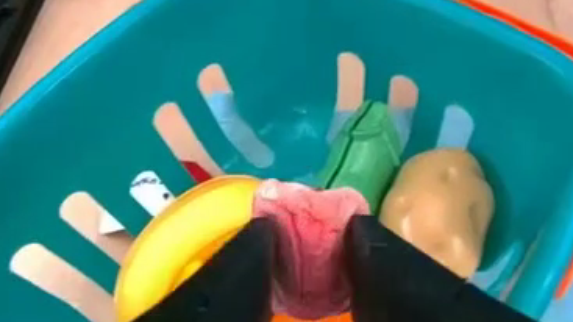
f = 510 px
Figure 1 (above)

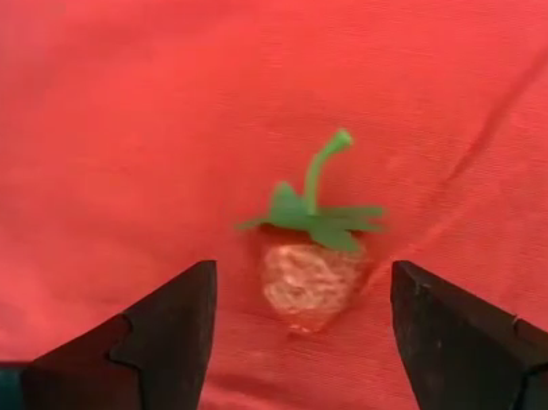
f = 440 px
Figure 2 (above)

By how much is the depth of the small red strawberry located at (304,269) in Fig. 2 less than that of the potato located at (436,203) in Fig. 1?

74 millimeters

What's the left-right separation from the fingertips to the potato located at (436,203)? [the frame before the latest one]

Right: 54 millimeters

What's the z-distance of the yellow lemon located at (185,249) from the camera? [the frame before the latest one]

206 millimeters

